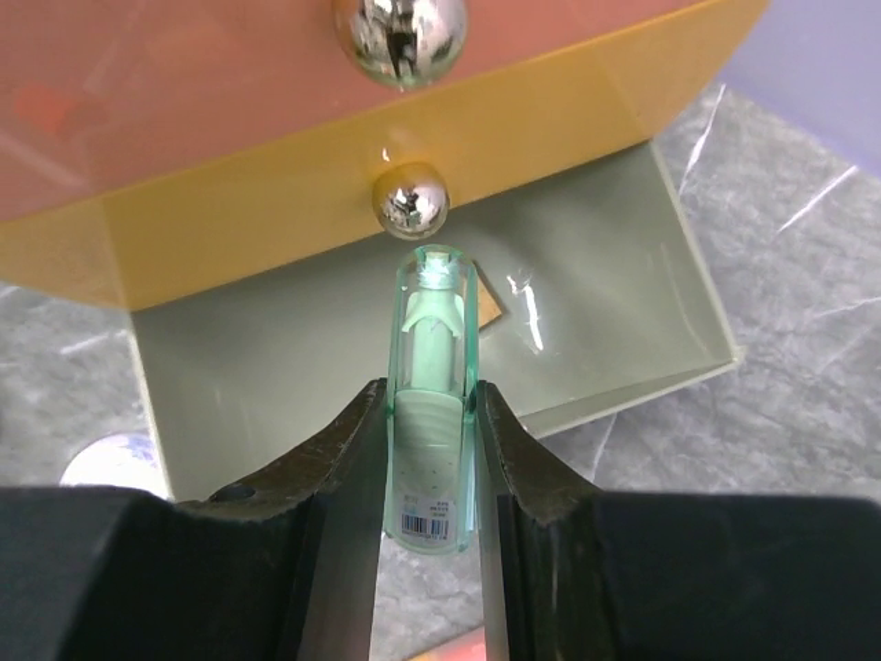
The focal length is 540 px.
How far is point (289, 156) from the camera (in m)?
0.130
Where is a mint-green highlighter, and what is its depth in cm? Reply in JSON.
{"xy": [432, 357], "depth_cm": 14.0}
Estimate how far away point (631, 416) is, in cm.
29.4
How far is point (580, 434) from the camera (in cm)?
29.1
